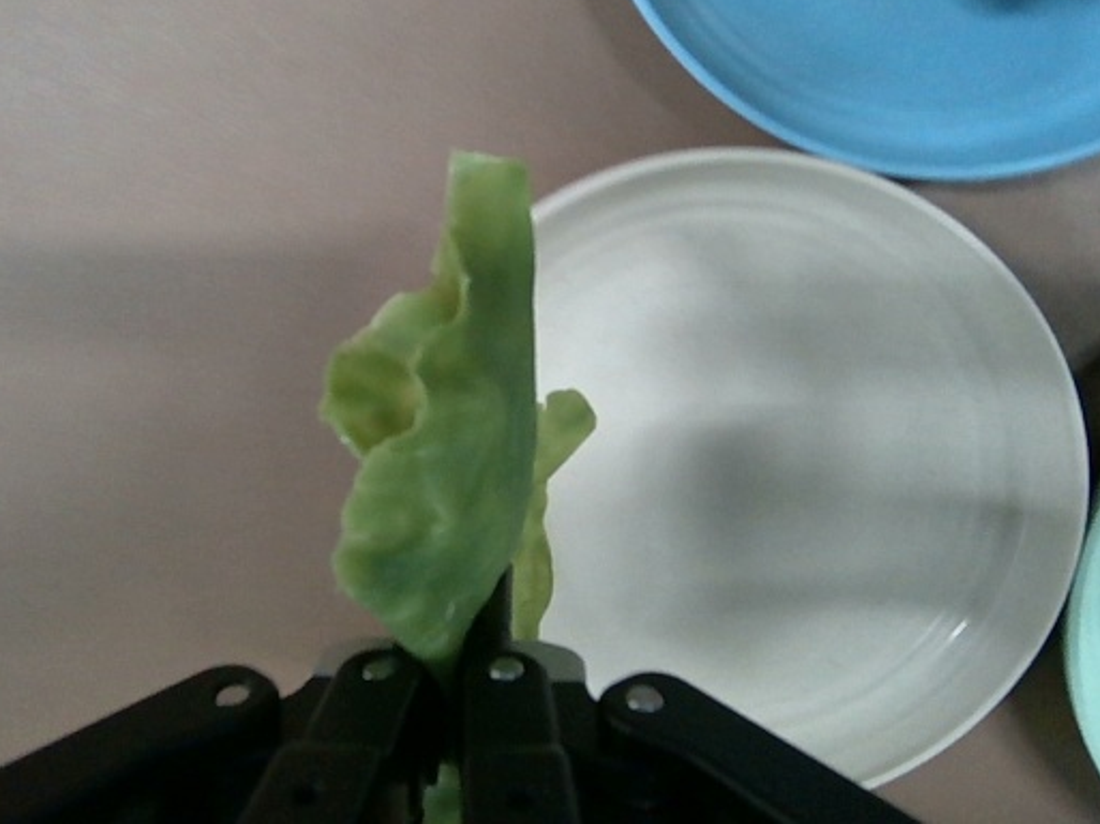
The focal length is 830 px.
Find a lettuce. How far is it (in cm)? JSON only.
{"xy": [447, 440], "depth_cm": 12.9}
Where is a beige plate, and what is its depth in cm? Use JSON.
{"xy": [830, 462], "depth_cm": 24.6}
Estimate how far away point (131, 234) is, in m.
0.260
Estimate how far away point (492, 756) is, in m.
0.092
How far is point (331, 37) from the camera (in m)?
0.246
